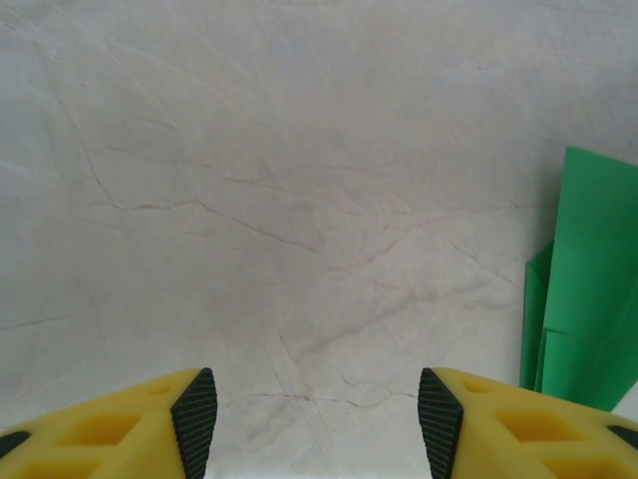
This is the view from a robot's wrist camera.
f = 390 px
### Is the spot at (x=57, y=395) more in the foreground than the spot at (x=290, y=95)? Return a boolean.
True

### Locate the green plane with one point.
(x=588, y=289)

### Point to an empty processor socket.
The camera can't see the empty processor socket from here.

### Depth of the spot at (x=168, y=280) from the viewer?
That's 173 millimetres.

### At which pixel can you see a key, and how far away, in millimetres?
I can't tell, because I don't see any key.

